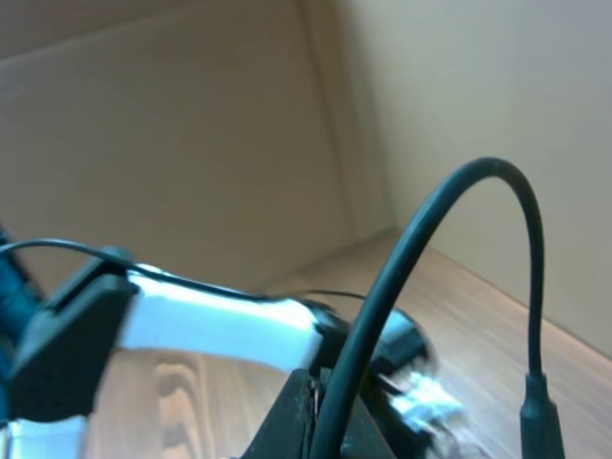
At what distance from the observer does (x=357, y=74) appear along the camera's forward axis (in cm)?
96.5

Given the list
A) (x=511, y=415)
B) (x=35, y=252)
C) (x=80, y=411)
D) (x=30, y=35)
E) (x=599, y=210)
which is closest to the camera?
(x=80, y=411)

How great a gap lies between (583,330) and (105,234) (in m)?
0.88

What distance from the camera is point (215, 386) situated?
31.24 inches

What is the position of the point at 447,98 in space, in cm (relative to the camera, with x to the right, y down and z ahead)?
(24.2, -22.3, 73.4)

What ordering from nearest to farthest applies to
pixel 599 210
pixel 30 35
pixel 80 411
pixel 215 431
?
pixel 80 411 < pixel 599 210 < pixel 215 431 < pixel 30 35

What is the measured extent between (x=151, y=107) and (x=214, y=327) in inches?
23.93

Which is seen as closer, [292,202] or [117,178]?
[117,178]

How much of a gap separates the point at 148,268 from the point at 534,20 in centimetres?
52.8

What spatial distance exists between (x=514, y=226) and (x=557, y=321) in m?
0.17

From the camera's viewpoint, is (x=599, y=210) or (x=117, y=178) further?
(x=117, y=178)

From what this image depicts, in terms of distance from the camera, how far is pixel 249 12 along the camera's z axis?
0.86 m

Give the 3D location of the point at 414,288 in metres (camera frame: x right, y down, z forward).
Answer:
(0.222, 0.120, 0.877)

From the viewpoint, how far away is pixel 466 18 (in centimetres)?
62.3

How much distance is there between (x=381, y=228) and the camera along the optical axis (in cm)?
111.5

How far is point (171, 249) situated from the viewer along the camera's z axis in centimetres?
94.7

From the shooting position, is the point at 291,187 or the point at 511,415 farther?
the point at 291,187

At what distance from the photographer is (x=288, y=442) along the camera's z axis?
6.3cm

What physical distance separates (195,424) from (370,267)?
48.2 centimetres

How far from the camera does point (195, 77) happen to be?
0.86 meters

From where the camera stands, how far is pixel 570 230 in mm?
595

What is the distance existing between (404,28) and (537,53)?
0.949 ft

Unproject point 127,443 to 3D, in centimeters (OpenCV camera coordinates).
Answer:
(-29.9, 35.8, 73.6)
